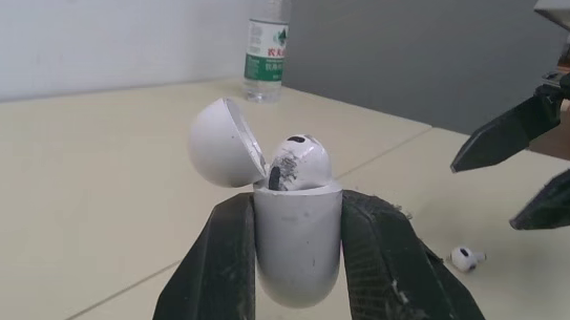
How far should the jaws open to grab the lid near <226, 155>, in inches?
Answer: 0.6 in.
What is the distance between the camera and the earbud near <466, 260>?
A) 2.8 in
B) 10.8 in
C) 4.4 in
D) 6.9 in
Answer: B
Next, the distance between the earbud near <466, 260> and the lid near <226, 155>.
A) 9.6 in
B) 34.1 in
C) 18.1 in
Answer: A
